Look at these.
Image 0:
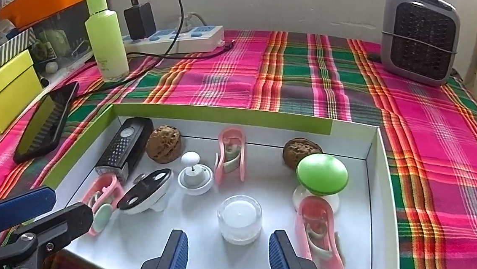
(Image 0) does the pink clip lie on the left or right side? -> right
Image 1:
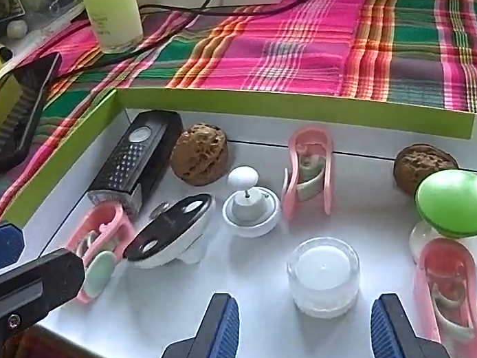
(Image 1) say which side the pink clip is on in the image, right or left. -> right
